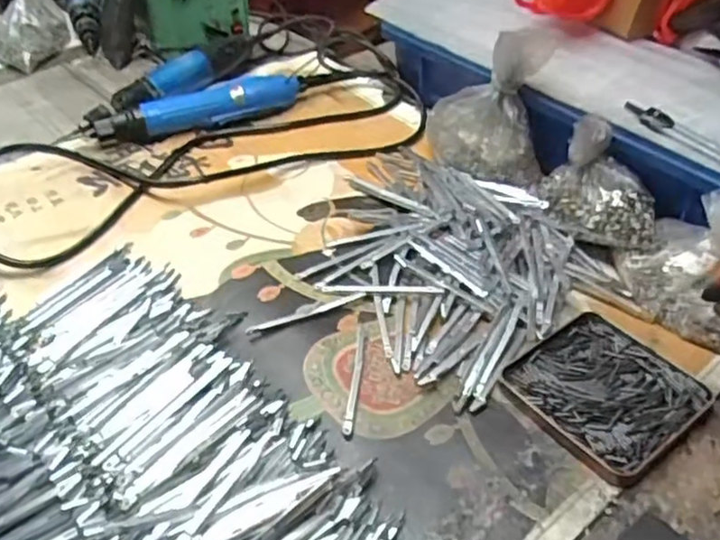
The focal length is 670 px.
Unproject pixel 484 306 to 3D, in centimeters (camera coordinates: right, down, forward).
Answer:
(8.7, 2.5, 47.8)

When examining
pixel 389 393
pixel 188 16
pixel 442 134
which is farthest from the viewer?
pixel 188 16

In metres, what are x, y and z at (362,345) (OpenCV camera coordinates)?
(0.001, 0.051, 0.462)

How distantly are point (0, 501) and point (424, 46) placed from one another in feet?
1.77

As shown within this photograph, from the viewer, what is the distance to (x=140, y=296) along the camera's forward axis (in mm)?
487

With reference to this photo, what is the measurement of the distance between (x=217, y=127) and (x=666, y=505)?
516 millimetres

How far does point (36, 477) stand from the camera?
33.1 centimetres

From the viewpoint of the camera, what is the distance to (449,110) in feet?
1.96

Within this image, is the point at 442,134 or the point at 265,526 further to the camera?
the point at 442,134

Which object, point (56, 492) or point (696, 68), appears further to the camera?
point (696, 68)

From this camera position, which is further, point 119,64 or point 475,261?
point 119,64

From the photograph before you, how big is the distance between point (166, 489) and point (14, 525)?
0.232ft

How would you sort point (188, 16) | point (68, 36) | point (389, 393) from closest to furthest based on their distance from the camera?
point (389, 393) < point (188, 16) < point (68, 36)

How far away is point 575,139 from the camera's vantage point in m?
0.50

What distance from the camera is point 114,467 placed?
362mm

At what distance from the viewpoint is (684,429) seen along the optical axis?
1.335 ft

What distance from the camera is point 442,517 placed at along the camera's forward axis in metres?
0.37

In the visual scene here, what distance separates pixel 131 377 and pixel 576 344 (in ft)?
0.95

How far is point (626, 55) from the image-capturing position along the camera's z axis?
1.851 ft

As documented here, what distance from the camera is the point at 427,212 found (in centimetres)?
55.8

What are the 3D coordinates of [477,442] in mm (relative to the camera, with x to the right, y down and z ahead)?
(69, 101, 405)

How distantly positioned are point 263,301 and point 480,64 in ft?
1.01

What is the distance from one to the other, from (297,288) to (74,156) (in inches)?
11.78
